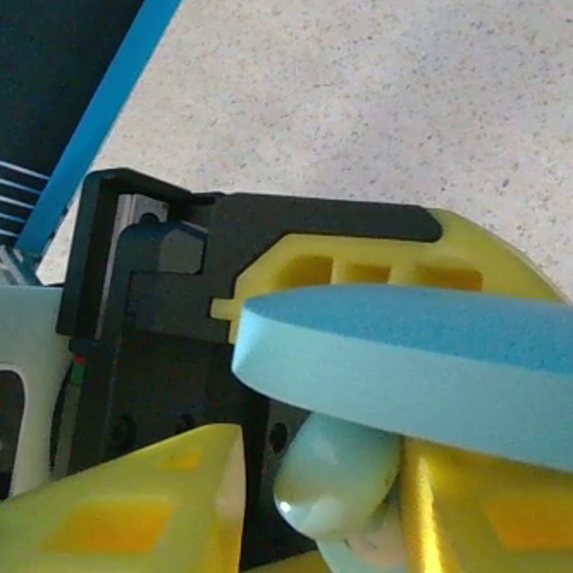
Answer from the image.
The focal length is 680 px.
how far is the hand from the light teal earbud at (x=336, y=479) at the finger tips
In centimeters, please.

Measured at the fingertips, my distance to the light teal earbud at (x=336, y=479) is 0.9 centimeters.

